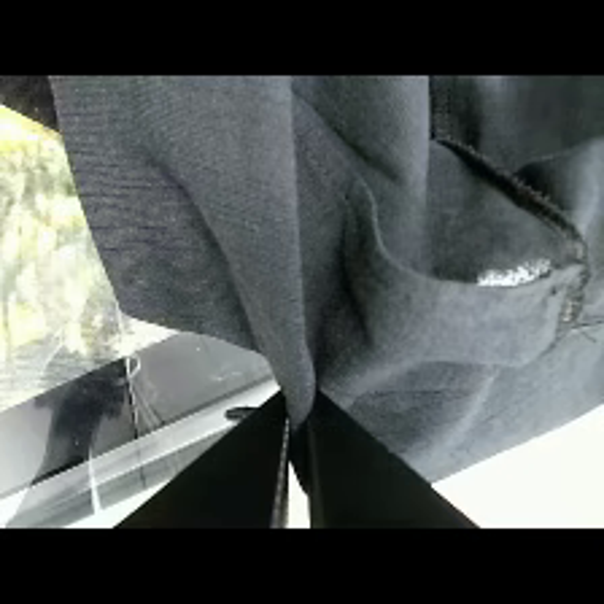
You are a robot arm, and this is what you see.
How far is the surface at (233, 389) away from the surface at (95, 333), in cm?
5.8
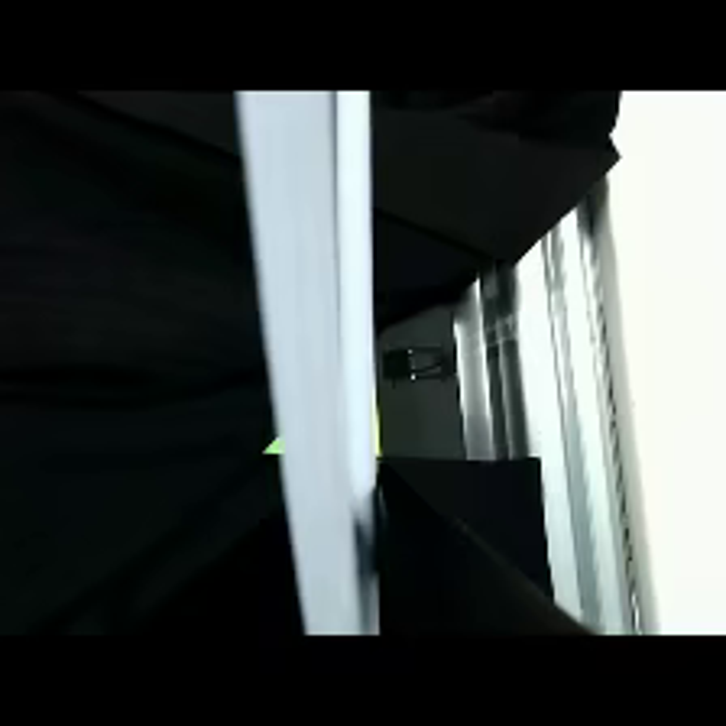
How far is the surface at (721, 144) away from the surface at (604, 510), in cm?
16.2
